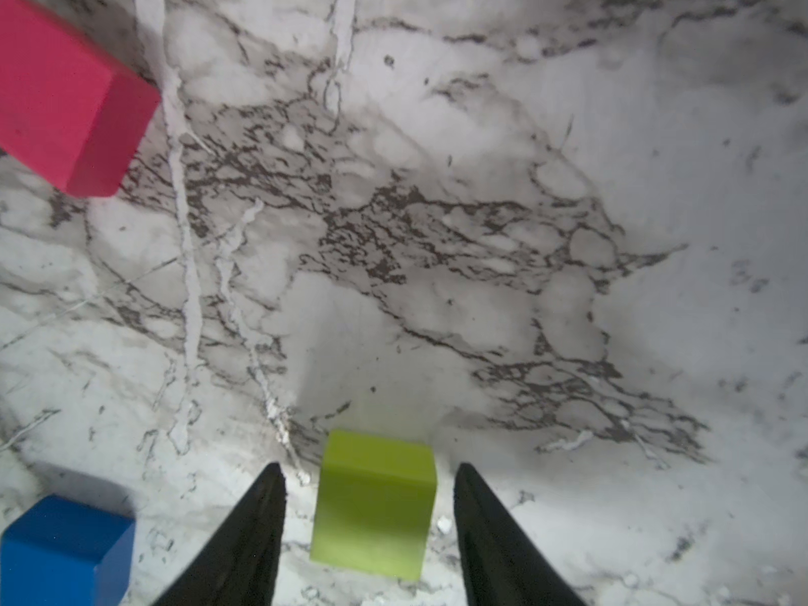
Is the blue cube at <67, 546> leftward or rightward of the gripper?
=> Left
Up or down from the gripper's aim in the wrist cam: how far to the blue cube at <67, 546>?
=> Down: 19 mm
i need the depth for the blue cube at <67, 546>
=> Approximately 99 mm
